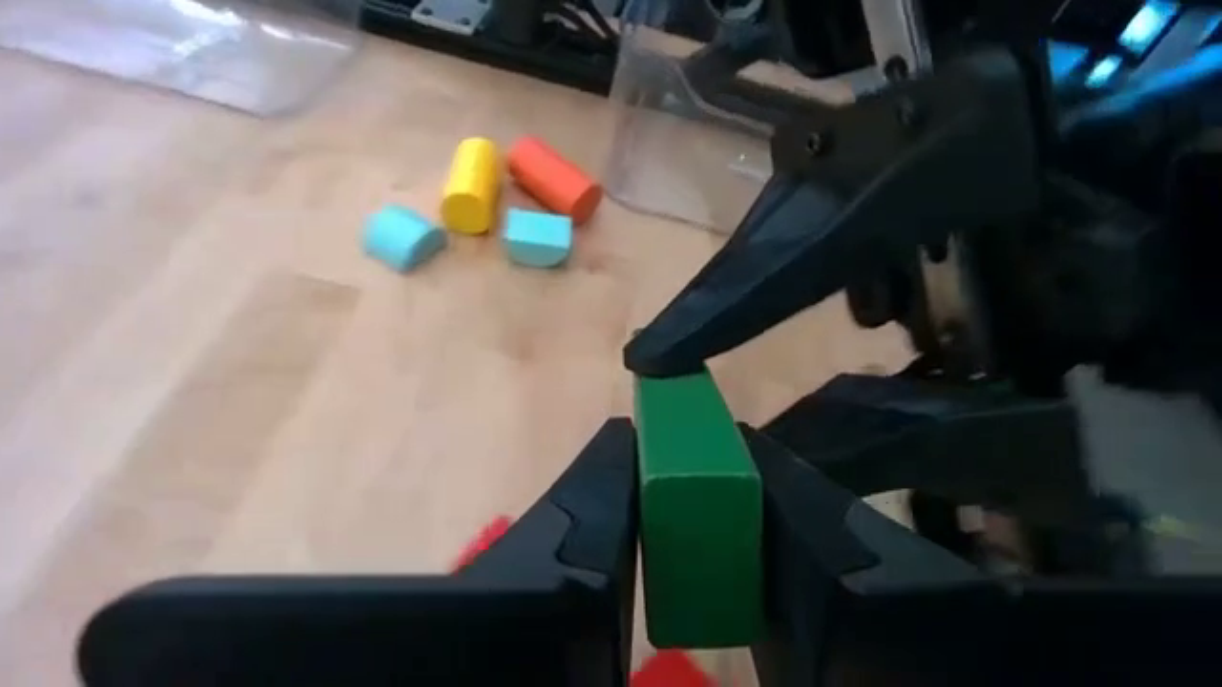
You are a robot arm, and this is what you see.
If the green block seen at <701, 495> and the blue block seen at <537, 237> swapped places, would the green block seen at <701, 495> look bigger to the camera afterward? No.
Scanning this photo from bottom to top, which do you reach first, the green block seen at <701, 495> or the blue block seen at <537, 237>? The green block.
